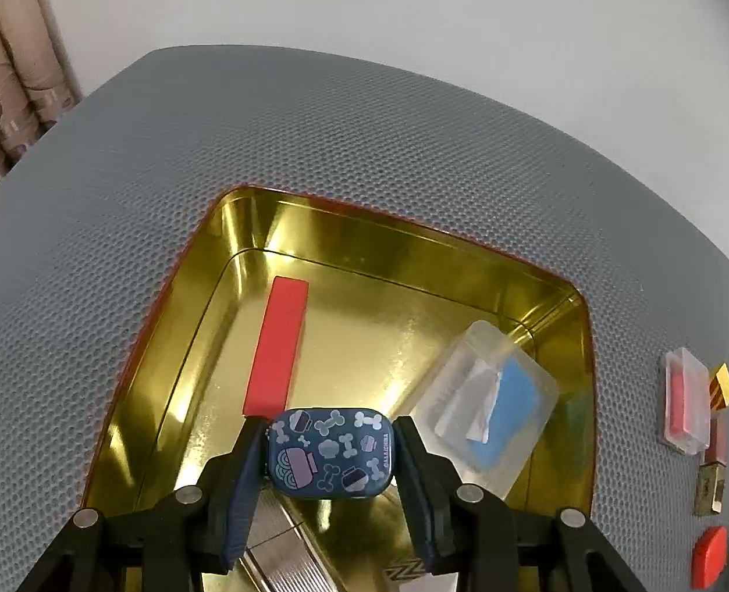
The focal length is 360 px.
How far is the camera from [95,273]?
0.18 metres

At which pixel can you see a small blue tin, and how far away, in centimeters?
[331,453], 9.8 centimeters

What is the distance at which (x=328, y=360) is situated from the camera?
0.18 metres

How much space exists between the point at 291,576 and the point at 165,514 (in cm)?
7.6

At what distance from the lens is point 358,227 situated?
0.595ft

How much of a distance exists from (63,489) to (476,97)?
481 millimetres

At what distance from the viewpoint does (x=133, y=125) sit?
259 mm

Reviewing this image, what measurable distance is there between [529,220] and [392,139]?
0.12 meters

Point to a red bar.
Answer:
[277,363]

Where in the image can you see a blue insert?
(512, 413)

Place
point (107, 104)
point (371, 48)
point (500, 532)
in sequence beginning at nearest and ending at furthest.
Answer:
point (500, 532)
point (107, 104)
point (371, 48)

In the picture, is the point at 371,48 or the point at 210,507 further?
the point at 371,48

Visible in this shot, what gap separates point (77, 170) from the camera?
22.6 centimetres

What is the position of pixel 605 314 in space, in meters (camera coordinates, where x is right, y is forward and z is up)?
(0.178, 0.222, -0.009)

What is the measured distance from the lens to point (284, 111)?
280mm

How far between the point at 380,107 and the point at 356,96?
28 millimetres

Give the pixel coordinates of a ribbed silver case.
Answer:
[309,591]

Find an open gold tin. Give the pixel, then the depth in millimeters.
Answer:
(391, 242), 187 millimeters

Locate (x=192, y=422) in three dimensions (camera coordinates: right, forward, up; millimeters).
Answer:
(-80, 147, -58)

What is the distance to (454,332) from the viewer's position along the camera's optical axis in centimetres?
19.6

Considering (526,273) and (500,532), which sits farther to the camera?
(526,273)

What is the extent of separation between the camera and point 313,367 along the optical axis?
0.571 feet
